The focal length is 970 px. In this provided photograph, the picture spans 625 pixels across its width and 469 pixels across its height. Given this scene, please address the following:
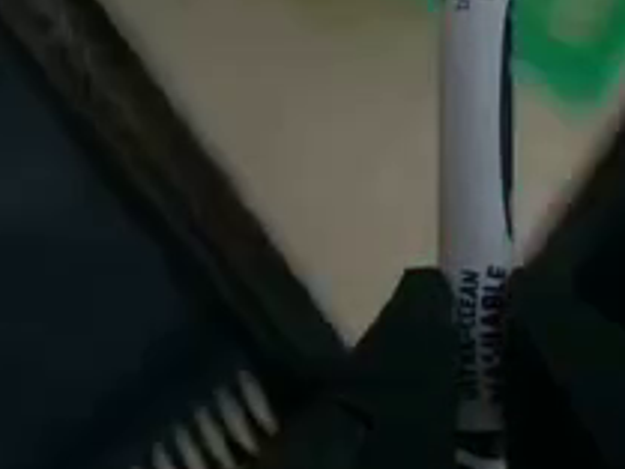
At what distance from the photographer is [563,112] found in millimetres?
284

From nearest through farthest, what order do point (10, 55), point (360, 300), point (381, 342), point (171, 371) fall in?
point (381, 342) → point (10, 55) → point (171, 371) → point (360, 300)

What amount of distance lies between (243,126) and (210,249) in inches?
1.30

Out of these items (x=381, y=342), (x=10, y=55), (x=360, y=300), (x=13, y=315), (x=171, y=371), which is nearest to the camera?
(x=381, y=342)

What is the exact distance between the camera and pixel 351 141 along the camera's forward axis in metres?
0.255

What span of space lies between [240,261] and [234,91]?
0.042m

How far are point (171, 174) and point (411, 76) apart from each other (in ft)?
0.243

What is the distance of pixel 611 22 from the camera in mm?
217

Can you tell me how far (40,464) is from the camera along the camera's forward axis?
9.48 inches

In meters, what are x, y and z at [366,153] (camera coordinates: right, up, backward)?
(0.015, 0.022, -0.259)

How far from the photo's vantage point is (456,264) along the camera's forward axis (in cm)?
10.1

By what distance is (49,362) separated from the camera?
23.3 cm

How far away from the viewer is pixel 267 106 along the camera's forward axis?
0.791 feet

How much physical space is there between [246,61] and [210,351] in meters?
0.073

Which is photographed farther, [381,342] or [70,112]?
[70,112]

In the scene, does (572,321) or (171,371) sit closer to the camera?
(572,321)

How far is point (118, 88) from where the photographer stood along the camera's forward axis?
0.207 meters

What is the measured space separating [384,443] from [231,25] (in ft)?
0.575

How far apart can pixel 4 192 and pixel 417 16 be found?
0.112 metres

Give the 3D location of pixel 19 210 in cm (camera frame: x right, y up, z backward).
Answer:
(-6.4, 0.6, -21.7)

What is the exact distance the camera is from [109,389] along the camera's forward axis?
0.794ft

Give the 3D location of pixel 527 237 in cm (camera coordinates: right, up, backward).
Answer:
(6.6, -0.1, -29.4)

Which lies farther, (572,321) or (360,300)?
(360,300)
